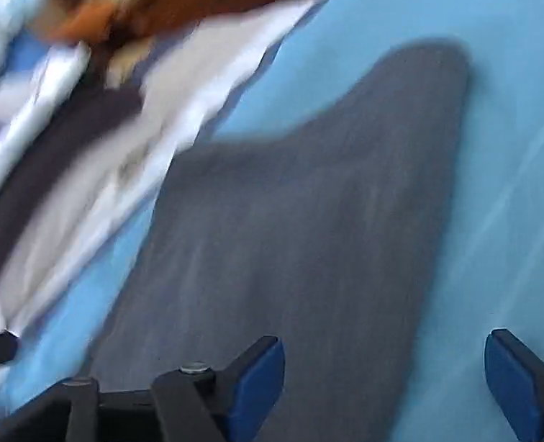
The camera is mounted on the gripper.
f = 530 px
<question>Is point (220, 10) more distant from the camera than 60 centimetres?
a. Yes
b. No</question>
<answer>a. Yes</answer>
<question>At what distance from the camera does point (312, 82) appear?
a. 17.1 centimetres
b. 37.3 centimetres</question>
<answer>b. 37.3 centimetres</answer>
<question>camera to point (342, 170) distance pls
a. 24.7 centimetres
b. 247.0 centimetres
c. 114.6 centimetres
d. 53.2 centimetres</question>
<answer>a. 24.7 centimetres</answer>
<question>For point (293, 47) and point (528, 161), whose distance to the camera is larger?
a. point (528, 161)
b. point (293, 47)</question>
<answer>b. point (293, 47)</answer>
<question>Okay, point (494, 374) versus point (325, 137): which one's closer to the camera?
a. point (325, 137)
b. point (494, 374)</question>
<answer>b. point (494, 374)</answer>
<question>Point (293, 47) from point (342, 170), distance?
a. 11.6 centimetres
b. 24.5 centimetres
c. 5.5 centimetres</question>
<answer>b. 24.5 centimetres</answer>
